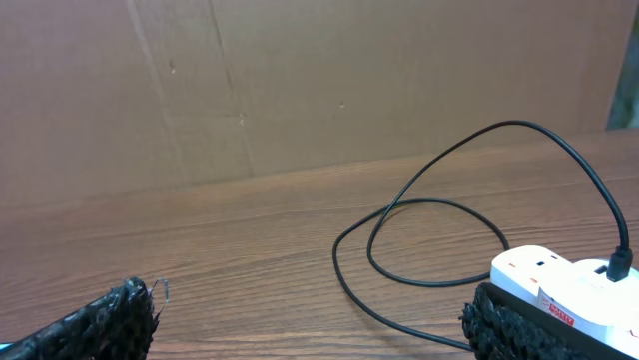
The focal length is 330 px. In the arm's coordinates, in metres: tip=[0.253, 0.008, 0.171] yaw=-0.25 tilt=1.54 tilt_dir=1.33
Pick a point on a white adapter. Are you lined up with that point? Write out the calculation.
White adapter: at (566, 288)
Going straight down, the gripper lands: below the picture
Offset right in the picture ≈ 0.168 m
Offset up in the picture ≈ 0.112 m
Picture right, in the arm's axes = (cos(yaw), sin(yaw)) = (cos(-0.25), sin(-0.25)) = (0.969, -0.247)
Picture up, in the arm's axes = (-sin(yaw), cos(yaw)) = (0.247, 0.969)
Move = offset right · picture right + offset up · picture up = 0.168 · (0.969, -0.247) + 0.112 · (0.247, 0.969) = (0.190, 0.067) m
New position = tip + move = (0.253, 0.008) + (0.190, 0.067) = (0.443, 0.075) m
Distance to move = √(0.190² + 0.067²) = 0.201 m
Lined up (within 0.02 m)? 0.201 ≥ 0.02, so no
